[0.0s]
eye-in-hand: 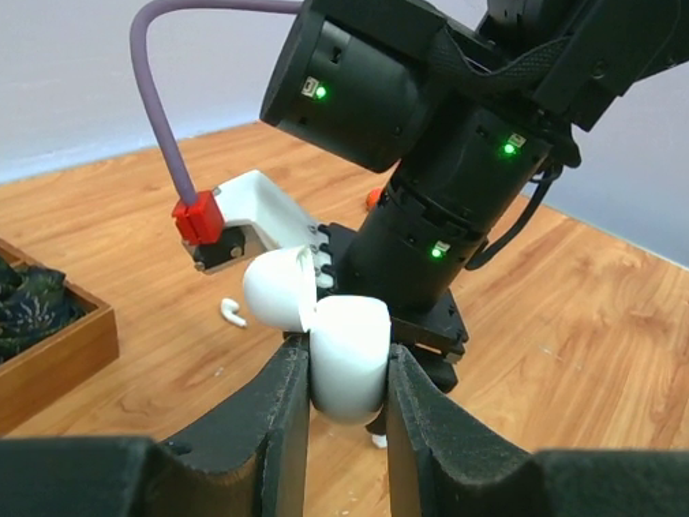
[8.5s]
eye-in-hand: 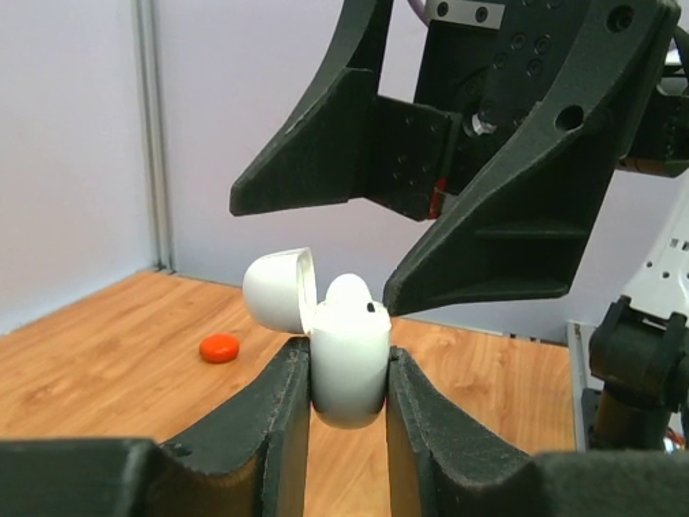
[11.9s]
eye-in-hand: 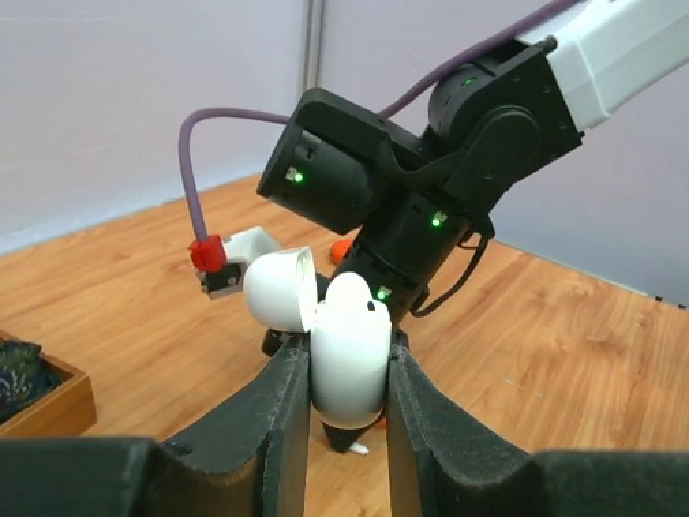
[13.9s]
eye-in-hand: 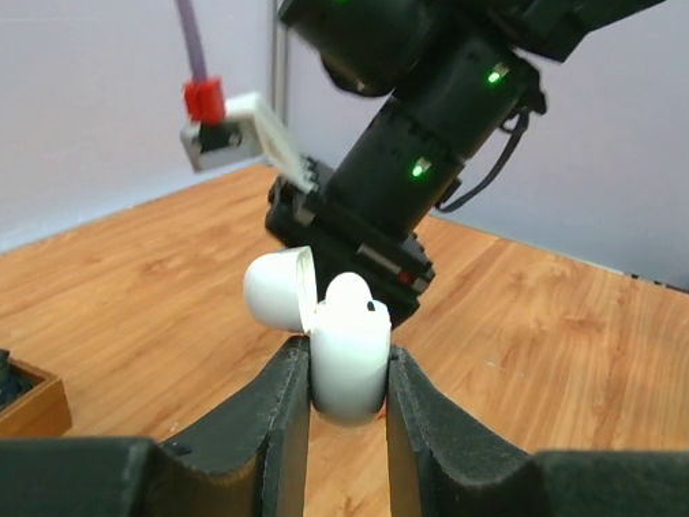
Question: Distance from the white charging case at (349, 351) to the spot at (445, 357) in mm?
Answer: distance from the spot at (445, 357) to the white charging case at (349, 351) is roughly 402 mm

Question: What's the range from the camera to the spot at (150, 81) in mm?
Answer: The camera is separated from the spot at (150, 81) by 753 mm.

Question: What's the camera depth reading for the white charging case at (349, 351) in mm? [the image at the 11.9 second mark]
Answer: The image puts the white charging case at (349, 351) at a depth of 124 mm.

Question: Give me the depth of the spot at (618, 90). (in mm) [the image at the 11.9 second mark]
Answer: The spot at (618, 90) appears at a camera distance of 278 mm.

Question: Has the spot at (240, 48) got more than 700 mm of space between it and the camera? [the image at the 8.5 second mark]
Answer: yep

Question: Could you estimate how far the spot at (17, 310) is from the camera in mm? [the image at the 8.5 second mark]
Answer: The spot at (17, 310) has a depth from the camera of 745 mm.

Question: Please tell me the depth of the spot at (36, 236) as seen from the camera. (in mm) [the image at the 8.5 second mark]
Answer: The depth of the spot at (36, 236) is 761 mm.

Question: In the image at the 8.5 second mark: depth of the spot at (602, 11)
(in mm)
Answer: Measured from the camera, the spot at (602, 11) is 167 mm away.

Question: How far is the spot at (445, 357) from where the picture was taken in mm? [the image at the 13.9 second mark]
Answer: The distance between the camera and the spot at (445, 357) comes out to 507 mm.

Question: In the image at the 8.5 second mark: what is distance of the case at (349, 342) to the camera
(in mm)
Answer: The case at (349, 342) lies at roughly 124 mm from the camera.

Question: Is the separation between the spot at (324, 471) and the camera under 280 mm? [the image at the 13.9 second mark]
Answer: nope

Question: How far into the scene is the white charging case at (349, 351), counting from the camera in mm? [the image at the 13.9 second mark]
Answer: Seen from the camera, the white charging case at (349, 351) lies at a depth of 124 mm.

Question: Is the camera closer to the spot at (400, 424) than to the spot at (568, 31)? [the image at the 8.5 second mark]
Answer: yep

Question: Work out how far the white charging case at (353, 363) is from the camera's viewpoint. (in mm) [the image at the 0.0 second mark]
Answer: The white charging case at (353, 363) is at a depth of 124 mm.

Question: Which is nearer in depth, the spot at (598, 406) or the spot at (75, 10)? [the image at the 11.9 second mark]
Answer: Of the spot at (598, 406) and the spot at (75, 10), the lower depth value goes to the spot at (598, 406).

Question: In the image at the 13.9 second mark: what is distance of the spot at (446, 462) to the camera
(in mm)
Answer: The spot at (446, 462) lies at roughly 68 mm from the camera.

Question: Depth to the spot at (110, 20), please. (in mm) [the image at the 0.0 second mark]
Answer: In camera coordinates, the spot at (110, 20) has a depth of 610 mm.

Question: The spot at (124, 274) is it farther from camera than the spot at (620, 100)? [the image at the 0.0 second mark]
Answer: nope

